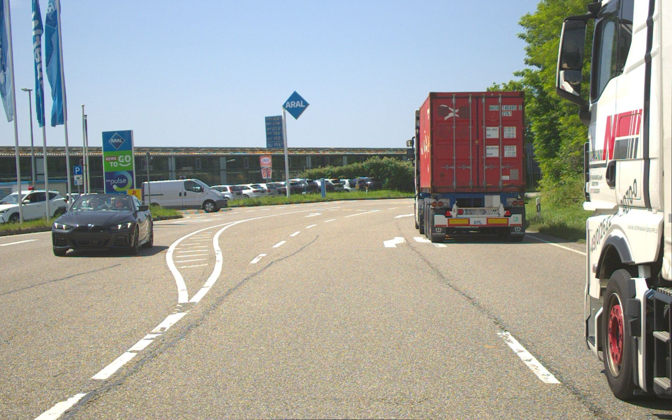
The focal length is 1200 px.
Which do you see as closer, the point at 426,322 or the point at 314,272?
the point at 426,322

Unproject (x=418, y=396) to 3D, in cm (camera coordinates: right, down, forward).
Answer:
(62, 140, 888)

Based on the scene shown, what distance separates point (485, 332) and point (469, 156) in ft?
58.2

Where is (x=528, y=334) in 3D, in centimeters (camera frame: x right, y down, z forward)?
(205, 134, 1262)

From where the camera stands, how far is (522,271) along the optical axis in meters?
22.5

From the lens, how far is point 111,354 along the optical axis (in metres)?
10.9

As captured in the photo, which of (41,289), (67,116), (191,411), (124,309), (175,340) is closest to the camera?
(191,411)

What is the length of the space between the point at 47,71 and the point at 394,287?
27.9 meters

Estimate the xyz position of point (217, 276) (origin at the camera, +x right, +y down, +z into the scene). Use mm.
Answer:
(-1974, 1195, 20459)

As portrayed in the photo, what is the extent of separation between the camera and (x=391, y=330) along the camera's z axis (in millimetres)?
12870

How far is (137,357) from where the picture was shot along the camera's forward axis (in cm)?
1072

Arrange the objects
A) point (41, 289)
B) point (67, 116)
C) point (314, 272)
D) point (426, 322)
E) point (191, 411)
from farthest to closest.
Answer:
point (67, 116)
point (314, 272)
point (41, 289)
point (426, 322)
point (191, 411)

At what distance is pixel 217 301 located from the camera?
16088 millimetres

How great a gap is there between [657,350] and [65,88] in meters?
41.7

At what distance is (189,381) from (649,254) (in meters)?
3.76

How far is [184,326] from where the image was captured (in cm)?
1308

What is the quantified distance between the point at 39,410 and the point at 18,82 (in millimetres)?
35025

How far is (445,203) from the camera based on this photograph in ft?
100

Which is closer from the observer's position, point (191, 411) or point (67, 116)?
point (191, 411)

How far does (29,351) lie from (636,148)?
19.3 feet

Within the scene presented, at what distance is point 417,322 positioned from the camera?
13653 millimetres

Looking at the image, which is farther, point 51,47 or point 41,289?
point 51,47

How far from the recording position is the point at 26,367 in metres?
10.2
